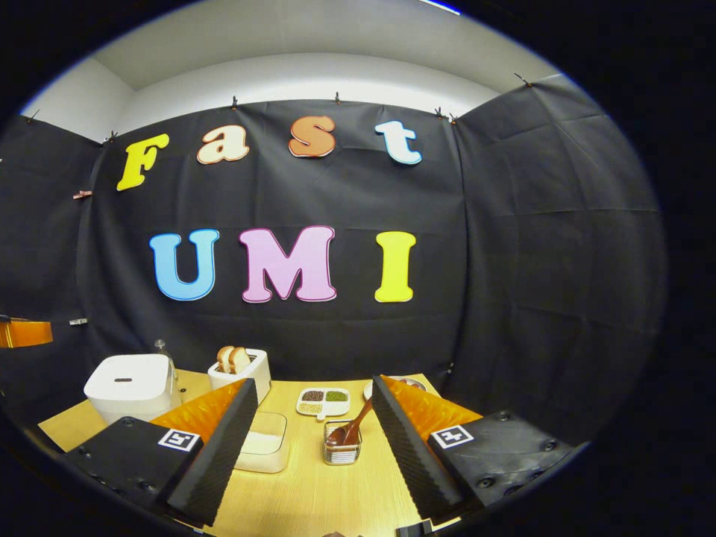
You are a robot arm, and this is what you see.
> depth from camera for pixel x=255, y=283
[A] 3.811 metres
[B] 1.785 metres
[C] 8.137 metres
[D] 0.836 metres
[D] 0.836 metres
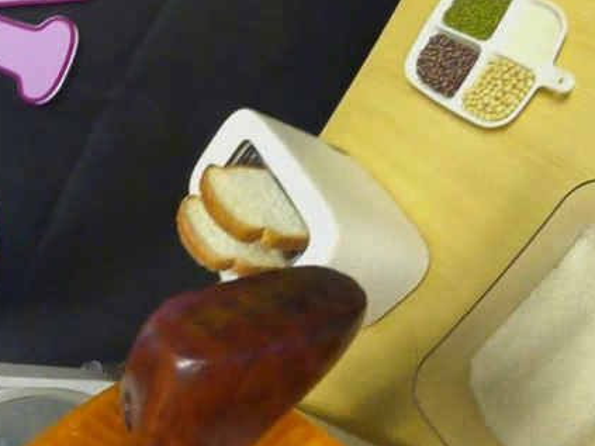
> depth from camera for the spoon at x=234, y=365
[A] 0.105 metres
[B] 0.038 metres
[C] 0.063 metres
[C] 0.063 metres
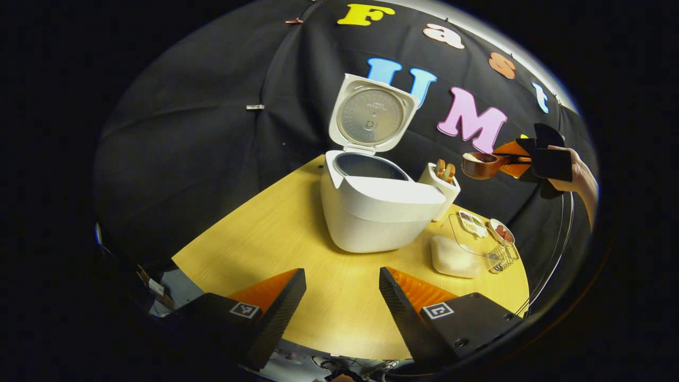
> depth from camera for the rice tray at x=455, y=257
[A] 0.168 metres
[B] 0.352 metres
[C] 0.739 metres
[B] 0.352 metres
